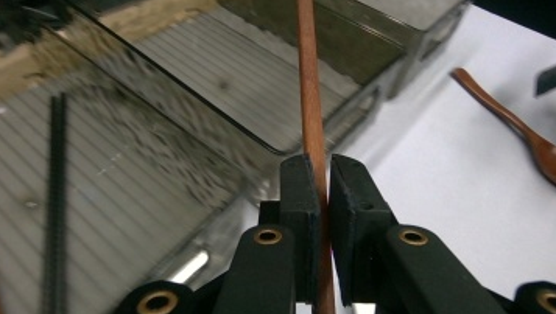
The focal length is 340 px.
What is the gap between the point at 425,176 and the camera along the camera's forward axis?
28.0 centimetres

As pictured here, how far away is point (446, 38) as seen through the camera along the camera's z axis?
1.195ft

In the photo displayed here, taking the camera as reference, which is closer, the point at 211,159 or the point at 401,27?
the point at 211,159

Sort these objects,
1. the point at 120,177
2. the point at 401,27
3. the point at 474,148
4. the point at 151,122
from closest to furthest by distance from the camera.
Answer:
the point at 151,122 → the point at 120,177 → the point at 401,27 → the point at 474,148

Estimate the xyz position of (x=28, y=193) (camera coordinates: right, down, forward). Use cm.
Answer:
(-17.2, 2.5, 23.7)

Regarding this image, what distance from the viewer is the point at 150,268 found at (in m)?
0.212

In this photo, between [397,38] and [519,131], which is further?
[519,131]

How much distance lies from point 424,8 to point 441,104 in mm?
140

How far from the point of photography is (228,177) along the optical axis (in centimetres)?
18.5

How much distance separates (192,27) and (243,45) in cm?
6.4

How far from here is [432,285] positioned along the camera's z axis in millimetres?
55

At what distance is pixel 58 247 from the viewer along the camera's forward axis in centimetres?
21.3

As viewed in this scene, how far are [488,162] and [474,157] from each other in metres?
0.013

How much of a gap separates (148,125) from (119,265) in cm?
9.0

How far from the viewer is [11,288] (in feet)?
0.652

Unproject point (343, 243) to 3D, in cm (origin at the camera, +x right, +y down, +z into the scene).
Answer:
(1.6, 2.1, 8.0)

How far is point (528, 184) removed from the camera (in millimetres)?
286

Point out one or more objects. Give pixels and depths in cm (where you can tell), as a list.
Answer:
- dark wooden spoon [536,142]: 30.1 cm
- brown wooden chopstick [312,108]
- black chopstick [55,209]: 22.9 cm
